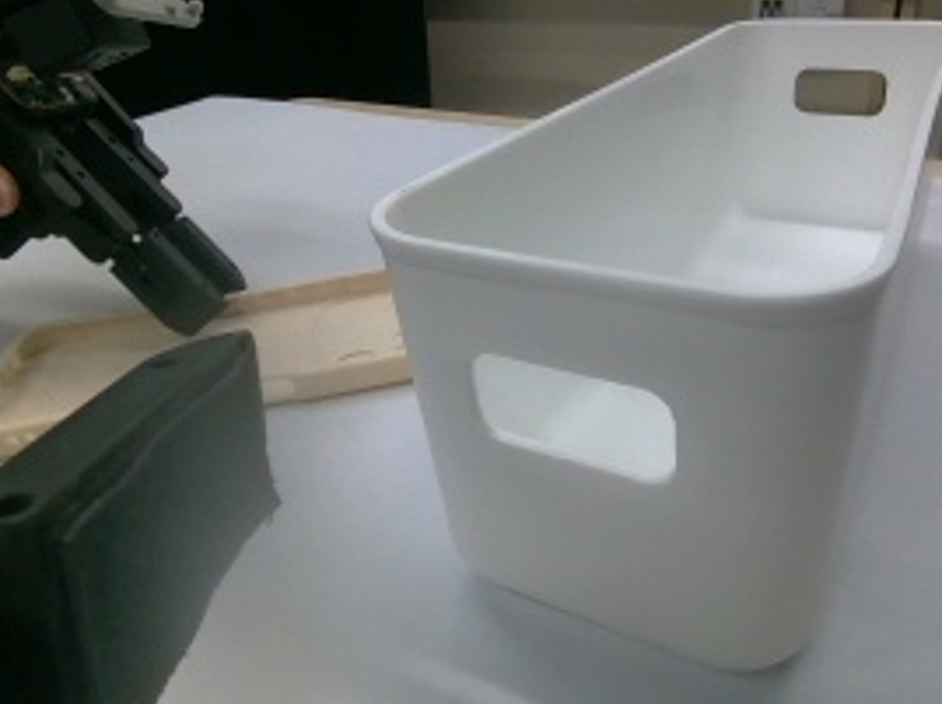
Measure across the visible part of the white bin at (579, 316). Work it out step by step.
Actual span ≈ 8.9 cm
Edge pixels: (371, 225), (866, 353)
Span in pixels = √((866 - 371)² + (353 - 225)²) = 511 px
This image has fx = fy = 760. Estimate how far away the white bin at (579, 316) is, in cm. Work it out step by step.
Depth = focal length × actual span / span in pixels = 760 × 8.9 / 511 = 13.2 cm
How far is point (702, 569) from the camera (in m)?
0.146
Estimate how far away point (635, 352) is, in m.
0.124
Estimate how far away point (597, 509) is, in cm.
15.1
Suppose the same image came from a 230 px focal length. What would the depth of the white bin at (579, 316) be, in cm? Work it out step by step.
Depth = focal length × actual span / span in pixels = 230 × 8.9 / 511 = 4.0 cm
